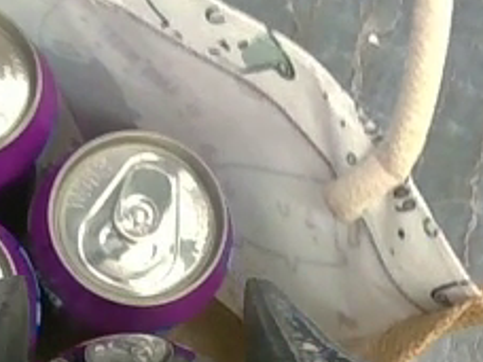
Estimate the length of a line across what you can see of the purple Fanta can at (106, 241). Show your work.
Real span ~ 6.0 cm
Opposite edges: (36, 265), (225, 202)
Apparent span = sqrt((225 - 36)**2 + (265 - 202)**2) = 199 px
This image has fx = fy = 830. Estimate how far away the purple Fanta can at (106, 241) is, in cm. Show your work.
Distance from the camera = focal length * real span / apparent span = 830 * 6.0 / 199 = 25.0 cm
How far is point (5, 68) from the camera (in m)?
0.257
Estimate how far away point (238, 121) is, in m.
0.252
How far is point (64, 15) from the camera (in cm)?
26.1
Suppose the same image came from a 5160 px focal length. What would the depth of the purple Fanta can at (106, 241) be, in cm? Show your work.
Distance from the camera = focal length * real span / apparent span = 5160 * 6.0 / 199 = 155.6 cm
